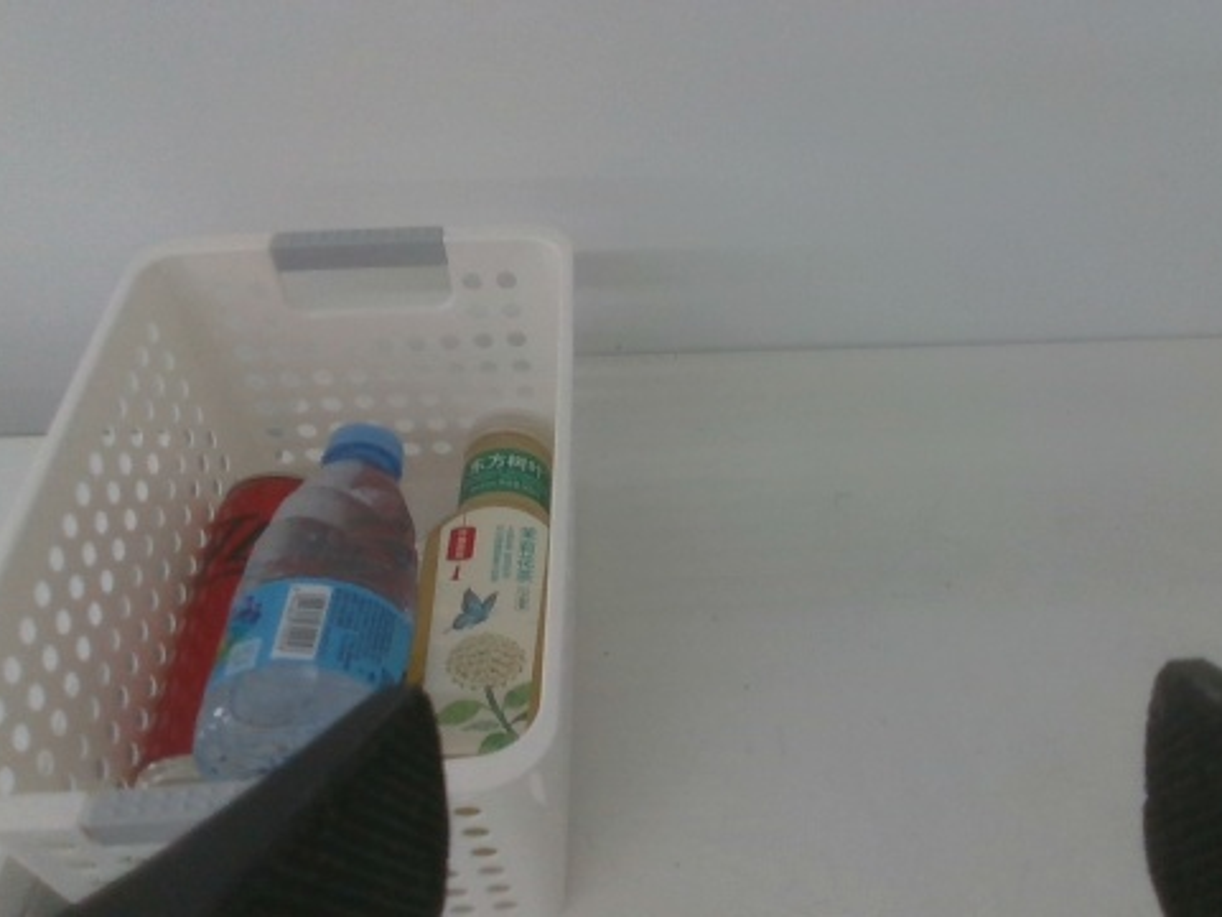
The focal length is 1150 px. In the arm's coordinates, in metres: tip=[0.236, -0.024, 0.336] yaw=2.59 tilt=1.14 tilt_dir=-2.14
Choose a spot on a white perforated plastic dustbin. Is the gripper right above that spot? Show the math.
White perforated plastic dustbin: pixel (558, 561)
Going straight down, the gripper lands: below the image
Offset right in the image ≈ -0.065 m
Offset up in the image ≈ 0.176 m
Image right, in the arm's axes = (cos(yaw), sin(yaw)) = (cos(2.59), sin(2.59)) = (-0.852, 0.524)
Image up, in the arm's axes = (-sin(yaw), cos(yaw)) = (-0.524, -0.852)
Move = offset right × image right + offset up × image up = -0.065 × (-0.852, 0.524) + 0.176 × (-0.524, -0.852) = (-0.037, -0.184) m
New position = tip + move = (0.236, -0.024) + (-0.037, -0.184) = (0.199, -0.208) m
Distance to move = √((-0.037)² + (-0.184)²) = 0.188 m
Lined up (within 0.02 m)? 0.188 ≥ 0.02, so no
